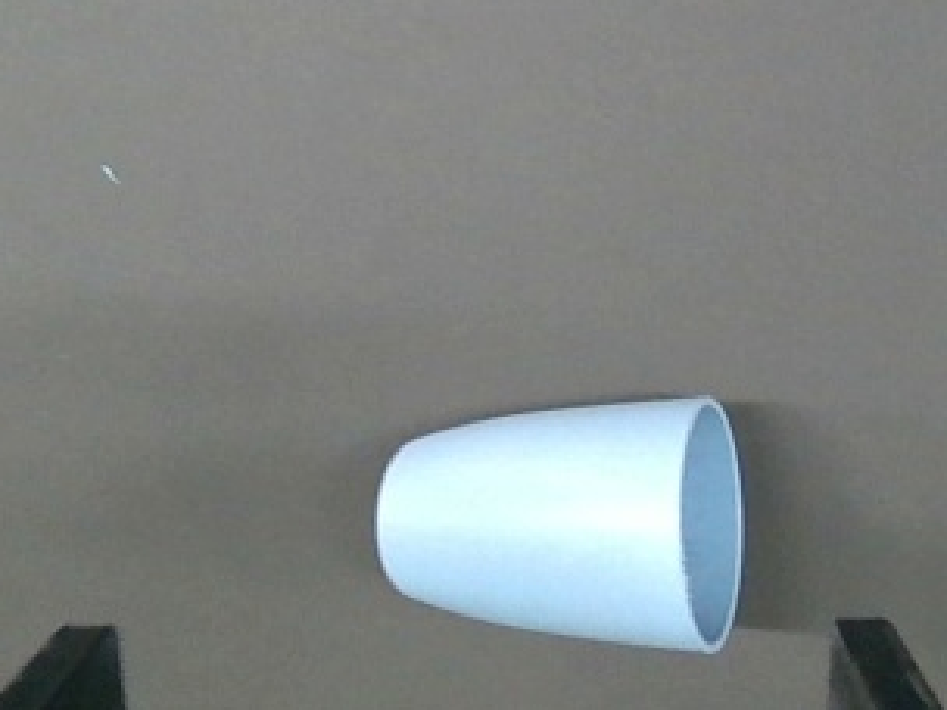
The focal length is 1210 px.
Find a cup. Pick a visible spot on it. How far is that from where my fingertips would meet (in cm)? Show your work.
Where the fingertips would meet: pixel (482, 700), depth ≈ 16.4 cm
Cup: pixel (587, 524), depth ≈ 35.5 cm
Ahead = object depth - fingertip depth = 35.5 - 16.4 = 19.1 cm
Right of the fingertips ≈ 1.9 cm
Down from the fingertips ≈ 2.0 cm
Total distance = √(ahead² + right² + down²) = √(19.1² + 1.9² + 2.0²) = 19.3 cm
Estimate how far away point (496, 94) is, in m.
0.411
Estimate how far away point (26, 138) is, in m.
0.460
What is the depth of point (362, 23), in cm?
41.9
